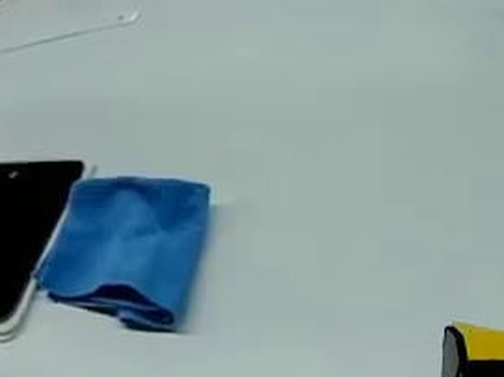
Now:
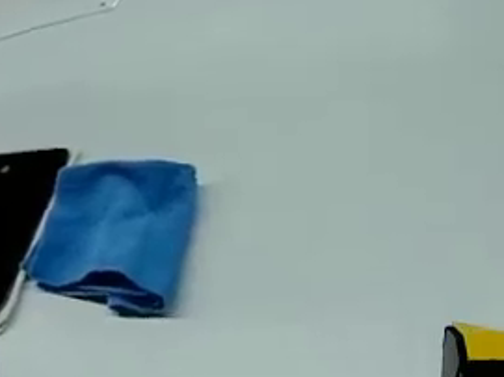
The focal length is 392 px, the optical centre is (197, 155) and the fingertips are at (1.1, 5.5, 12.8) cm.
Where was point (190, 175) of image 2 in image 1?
[204, 195]
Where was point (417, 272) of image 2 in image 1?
[421, 292]
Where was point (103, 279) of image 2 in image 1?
[114, 292]
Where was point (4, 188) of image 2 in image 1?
[16, 195]
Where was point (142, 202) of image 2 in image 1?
[155, 219]
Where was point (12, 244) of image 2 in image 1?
[23, 251]
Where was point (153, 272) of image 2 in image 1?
[164, 288]
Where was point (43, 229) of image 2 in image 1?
[55, 240]
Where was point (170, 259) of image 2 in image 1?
[181, 276]
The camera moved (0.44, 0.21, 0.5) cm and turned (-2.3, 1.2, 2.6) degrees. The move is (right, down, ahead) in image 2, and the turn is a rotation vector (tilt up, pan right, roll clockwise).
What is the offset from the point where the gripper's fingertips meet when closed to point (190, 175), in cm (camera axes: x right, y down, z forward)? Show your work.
In image 1: (204, 195)
Lens distortion: small
Without the rotation = (204, 195) rotated by (2.3, -1.2, -2.6) degrees = (197, 179)
Shift in x = 197 − 190 = 7 px, too small to triangulate
Estimated depth ≈ 24.2 cm
Right of the camera = (x − centre x) × depth / focal length = (190 − 197) × 24.2 / 392 = -0.4 cm
Down from the camera = (y − centre y) × depth / focal length = (175 − 155) × 24.2 / 392 = 1.2 cm
Offset = (right, down, depth) − fingertips = (-0.4, 1.2, 24.2) − (1.1, 5.5, 12.8) = (-1.5, -4.3, 11.4) cm
Would closing now pinch that exact spot? no
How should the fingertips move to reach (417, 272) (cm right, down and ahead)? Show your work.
In image 1: (421, 292)
Lens distortion: too large to triangulate
Estimated depth ≈ 17.8 cm
Right of the camera ≈ 11.7 cm
Down from the camera ≈ 6.2 cm
Offset = (right, down, depth) − fingertips = (11.7, 6.2, 17.8) − (1.1, 5.5, 12.8) = (10.6, 0.7, 5.0) cm
Would closing now pinch that exact spot? no
